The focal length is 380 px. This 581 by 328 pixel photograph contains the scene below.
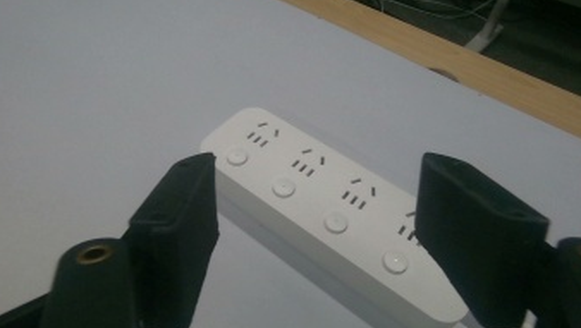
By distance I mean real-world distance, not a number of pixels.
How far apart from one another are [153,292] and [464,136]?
0.320 meters

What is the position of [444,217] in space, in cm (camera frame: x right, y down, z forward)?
(3.7, 1.3, 9.1)

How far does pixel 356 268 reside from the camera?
22.2cm

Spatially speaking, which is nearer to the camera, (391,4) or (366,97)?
(366,97)

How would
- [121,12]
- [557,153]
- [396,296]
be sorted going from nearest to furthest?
[396,296]
[557,153]
[121,12]

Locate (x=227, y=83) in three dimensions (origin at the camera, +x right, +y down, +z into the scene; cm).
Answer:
(-6.1, -7.8, 35.8)

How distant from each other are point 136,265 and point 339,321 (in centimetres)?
18.9

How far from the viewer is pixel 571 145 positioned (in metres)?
0.334

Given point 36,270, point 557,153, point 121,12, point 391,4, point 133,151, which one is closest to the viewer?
point 36,270

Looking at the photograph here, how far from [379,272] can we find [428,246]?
0.417 feet

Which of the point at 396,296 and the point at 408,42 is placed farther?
the point at 408,42

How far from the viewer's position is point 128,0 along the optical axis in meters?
0.440

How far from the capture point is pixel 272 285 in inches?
9.50

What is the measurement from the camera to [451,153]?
320 mm

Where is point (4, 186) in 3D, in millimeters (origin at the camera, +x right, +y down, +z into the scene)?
(-215, 17, 271)

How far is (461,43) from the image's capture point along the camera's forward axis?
1.529 metres

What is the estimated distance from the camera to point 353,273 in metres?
0.228

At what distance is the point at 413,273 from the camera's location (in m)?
0.218

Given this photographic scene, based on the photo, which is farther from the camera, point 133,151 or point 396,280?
point 133,151

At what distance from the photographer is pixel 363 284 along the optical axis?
22.8cm

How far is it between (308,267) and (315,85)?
0.608 ft

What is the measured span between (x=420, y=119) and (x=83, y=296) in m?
0.329

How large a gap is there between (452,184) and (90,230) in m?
0.247
